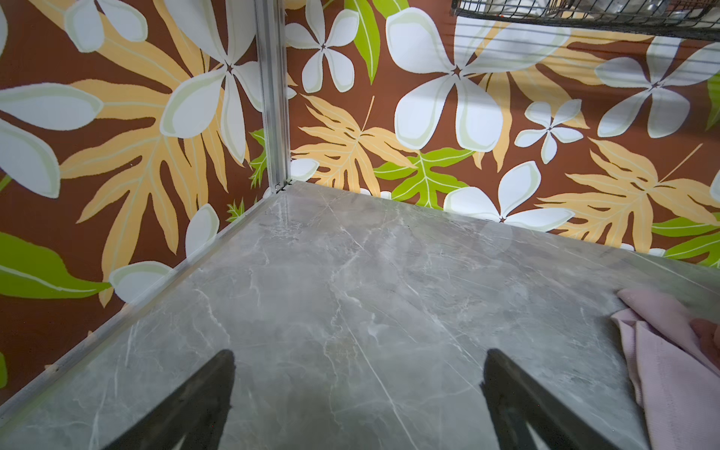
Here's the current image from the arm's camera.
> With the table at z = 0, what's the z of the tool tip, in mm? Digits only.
132
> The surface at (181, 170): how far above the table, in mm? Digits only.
79
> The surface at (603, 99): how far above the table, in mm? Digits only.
203
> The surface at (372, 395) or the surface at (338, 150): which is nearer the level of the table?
surface at (372, 395)
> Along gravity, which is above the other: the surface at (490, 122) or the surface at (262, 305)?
surface at (490, 122)
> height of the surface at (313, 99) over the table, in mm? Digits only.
145
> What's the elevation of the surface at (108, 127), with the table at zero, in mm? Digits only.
144
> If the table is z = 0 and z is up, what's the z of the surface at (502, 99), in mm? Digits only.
185
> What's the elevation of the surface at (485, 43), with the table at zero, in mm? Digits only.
254
